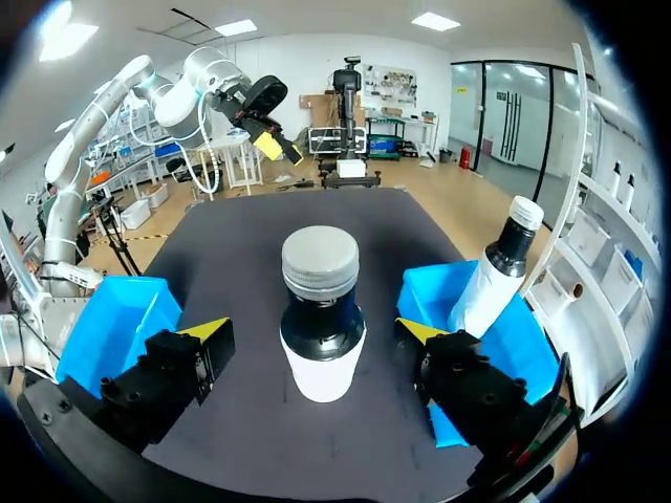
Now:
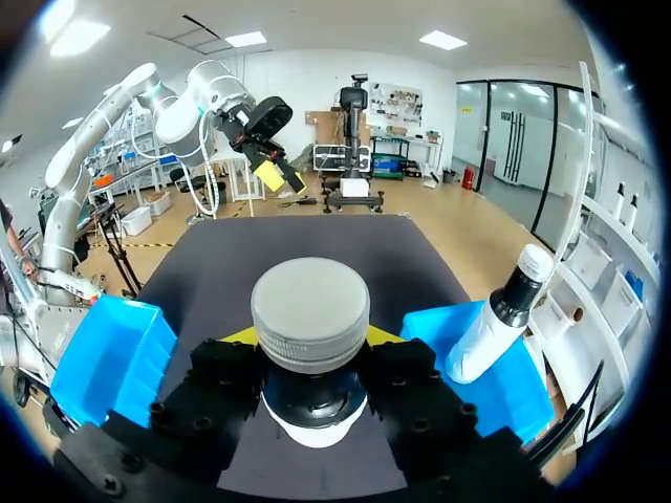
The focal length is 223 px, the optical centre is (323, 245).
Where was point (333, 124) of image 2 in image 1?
[328, 107]
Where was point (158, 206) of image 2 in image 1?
[156, 198]
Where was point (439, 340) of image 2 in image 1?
[440, 300]
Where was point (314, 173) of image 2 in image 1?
[310, 156]
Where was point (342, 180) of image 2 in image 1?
[338, 162]
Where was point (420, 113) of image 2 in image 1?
[415, 94]
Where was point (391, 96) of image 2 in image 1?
[385, 78]
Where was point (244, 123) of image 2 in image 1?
[242, 101]
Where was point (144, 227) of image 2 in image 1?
[143, 220]
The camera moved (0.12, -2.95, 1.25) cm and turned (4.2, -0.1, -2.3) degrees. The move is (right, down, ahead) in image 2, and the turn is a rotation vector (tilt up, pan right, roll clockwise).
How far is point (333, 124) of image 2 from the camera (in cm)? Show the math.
Match in image 1: (328, 107)
Lens distortion: too large to triangulate
Depth ≈ 343.6 cm
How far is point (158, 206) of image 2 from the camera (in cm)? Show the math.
Match in image 1: (156, 198)
Lens distortion: too large to triangulate
Depth ≈ 236.3 cm
